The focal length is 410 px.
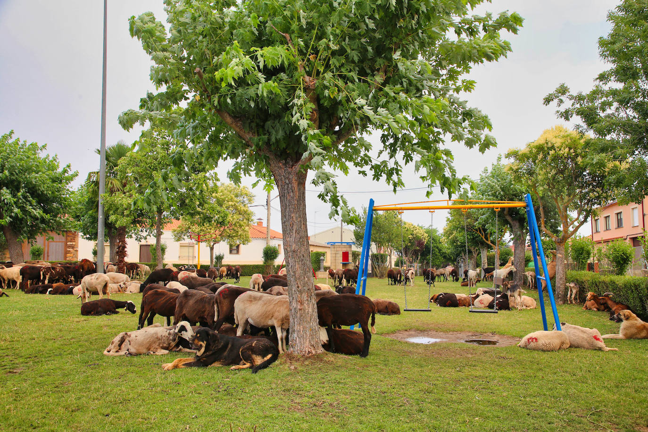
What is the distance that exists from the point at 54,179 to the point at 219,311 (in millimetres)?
20803

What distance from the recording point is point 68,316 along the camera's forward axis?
10.6 meters

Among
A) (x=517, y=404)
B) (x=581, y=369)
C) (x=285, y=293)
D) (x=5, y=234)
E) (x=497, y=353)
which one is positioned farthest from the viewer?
(x=5, y=234)

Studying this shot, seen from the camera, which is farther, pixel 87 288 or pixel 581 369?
pixel 87 288

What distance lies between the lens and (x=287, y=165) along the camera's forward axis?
684 cm

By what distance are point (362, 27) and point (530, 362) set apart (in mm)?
5522

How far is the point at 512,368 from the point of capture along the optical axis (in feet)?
19.7

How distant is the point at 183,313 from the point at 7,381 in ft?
9.49

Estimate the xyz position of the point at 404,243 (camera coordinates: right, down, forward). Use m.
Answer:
(8.40, 2.88, 43.12)

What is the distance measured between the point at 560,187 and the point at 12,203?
24.4m

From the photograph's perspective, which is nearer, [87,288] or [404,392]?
[404,392]

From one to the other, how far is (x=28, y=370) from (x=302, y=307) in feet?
12.7

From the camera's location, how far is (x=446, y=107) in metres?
5.38

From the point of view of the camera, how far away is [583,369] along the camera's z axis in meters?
5.90

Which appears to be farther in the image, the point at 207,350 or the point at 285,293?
the point at 285,293

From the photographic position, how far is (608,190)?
14.4 metres

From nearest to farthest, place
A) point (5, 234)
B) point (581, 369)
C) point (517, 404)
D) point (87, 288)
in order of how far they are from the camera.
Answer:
point (517, 404), point (581, 369), point (87, 288), point (5, 234)

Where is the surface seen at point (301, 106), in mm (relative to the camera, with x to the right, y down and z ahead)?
(-322, -1537, 5812)

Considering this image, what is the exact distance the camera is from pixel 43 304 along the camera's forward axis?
1254cm

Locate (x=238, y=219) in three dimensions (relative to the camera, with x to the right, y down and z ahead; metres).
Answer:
(-7.22, 0.30, 35.03)

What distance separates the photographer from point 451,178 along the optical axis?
5.81m

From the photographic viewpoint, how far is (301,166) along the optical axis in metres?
6.34

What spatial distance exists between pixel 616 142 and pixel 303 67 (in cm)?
878
